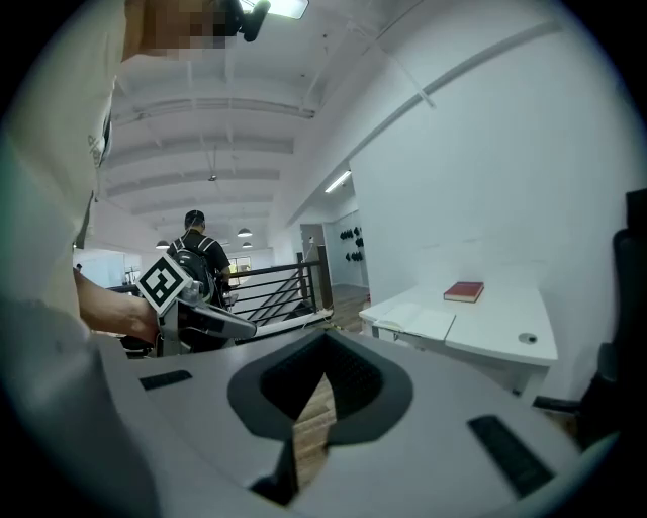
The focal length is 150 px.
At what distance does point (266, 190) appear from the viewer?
447.6 centimetres

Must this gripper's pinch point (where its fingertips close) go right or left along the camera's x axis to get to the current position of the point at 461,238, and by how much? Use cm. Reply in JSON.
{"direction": "right", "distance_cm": 82.1}

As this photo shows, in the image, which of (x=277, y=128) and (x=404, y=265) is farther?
(x=277, y=128)

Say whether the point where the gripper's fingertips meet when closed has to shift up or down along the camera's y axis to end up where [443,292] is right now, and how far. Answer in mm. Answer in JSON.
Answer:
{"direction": "down", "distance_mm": 144}

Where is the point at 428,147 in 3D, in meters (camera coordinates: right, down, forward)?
(0.695, -0.747, 0.761)

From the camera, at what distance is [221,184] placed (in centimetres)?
347.2

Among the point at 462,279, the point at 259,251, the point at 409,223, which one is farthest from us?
the point at 259,251

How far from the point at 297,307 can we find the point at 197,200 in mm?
4545

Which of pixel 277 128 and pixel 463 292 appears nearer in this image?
pixel 463 292

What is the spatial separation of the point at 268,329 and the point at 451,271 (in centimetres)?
258.9

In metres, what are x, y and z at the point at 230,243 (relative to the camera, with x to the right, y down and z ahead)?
(-3.239, -0.549, 4.822)

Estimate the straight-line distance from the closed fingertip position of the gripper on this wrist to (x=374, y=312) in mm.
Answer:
703

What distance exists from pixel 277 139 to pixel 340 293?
12.930 ft

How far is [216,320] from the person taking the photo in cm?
18.5

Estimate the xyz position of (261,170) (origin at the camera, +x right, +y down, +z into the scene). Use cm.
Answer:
(-168.6, -238.9, 360.2)

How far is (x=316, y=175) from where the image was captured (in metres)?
2.047

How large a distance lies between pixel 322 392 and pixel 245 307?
2493 mm

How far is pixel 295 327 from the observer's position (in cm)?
234.4

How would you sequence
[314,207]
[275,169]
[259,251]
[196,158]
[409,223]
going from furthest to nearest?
[259,251] → [314,207] → [275,169] → [196,158] → [409,223]

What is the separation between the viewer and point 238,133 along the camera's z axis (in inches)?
82.51

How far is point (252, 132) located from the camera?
2.188 meters

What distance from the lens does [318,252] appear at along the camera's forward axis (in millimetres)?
2486

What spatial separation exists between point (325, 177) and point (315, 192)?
45.4cm

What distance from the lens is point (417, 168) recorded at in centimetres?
87.9

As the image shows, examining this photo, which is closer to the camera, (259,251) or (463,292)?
(463,292)

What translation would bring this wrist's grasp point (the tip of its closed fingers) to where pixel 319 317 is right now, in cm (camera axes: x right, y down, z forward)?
(-5.7, 89.7, 228.7)

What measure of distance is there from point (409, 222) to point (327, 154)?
56.21 inches
